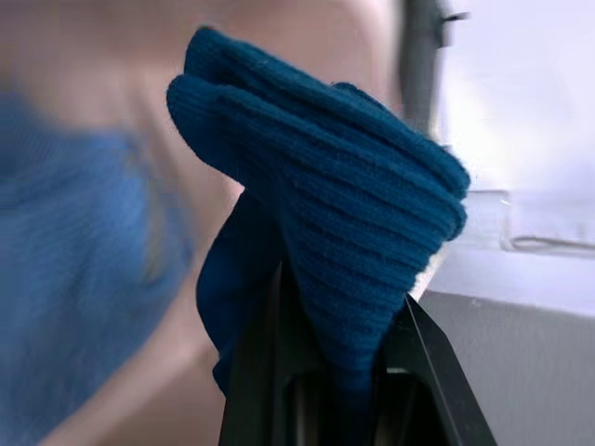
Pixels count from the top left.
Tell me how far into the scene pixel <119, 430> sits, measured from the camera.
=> 16.5cm
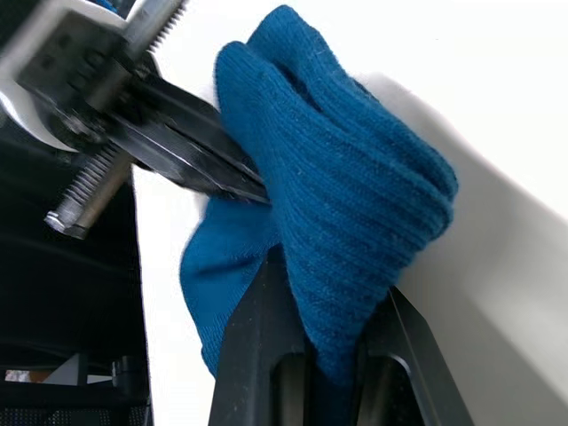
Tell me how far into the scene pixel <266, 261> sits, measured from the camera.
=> 7.7cm
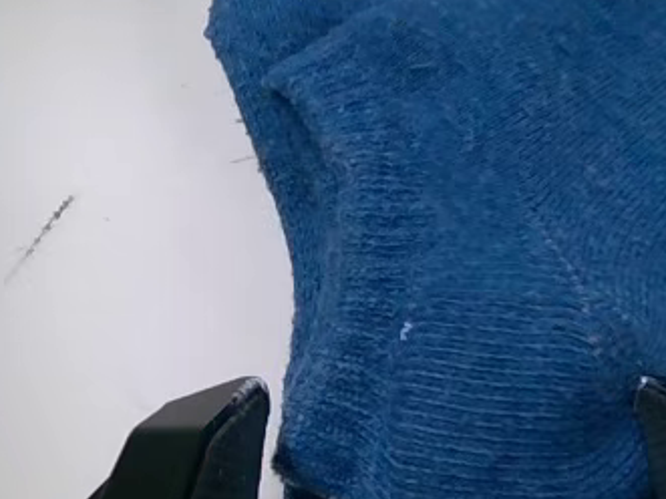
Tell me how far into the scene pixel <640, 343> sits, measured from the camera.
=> 9.9cm
